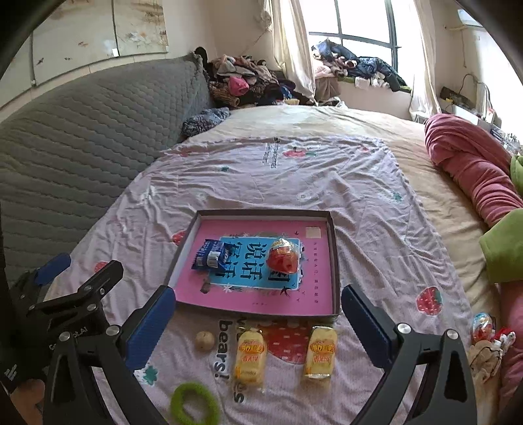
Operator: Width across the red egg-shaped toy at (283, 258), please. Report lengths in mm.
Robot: 52 mm
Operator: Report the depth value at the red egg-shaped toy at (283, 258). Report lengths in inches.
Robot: 13 in
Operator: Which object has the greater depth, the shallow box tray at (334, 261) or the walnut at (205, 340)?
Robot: the shallow box tray
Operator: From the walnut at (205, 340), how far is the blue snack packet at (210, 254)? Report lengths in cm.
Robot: 16 cm
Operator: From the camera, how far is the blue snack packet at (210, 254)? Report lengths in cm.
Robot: 37 cm
